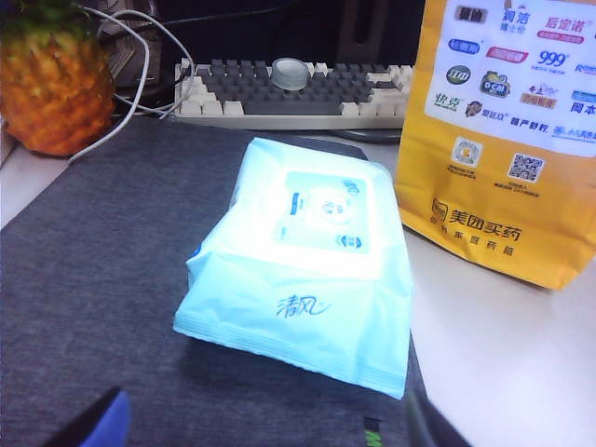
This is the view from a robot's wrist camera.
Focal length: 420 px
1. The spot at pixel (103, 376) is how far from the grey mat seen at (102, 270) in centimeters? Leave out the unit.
8.2
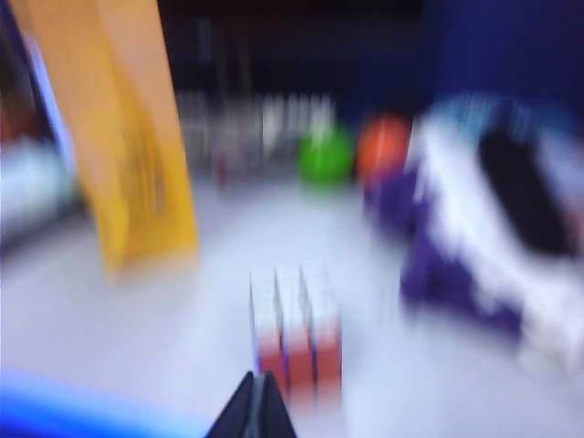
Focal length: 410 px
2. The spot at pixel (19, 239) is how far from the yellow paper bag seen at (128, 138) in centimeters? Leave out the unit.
21.2
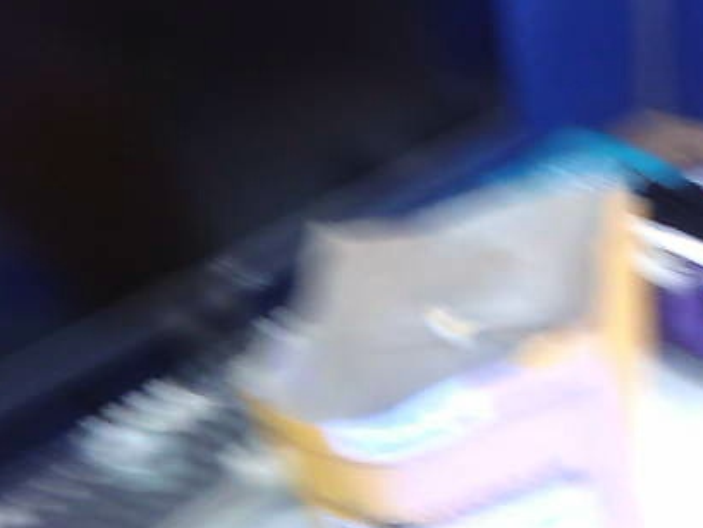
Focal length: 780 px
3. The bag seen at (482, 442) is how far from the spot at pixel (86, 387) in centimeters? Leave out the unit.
48.2
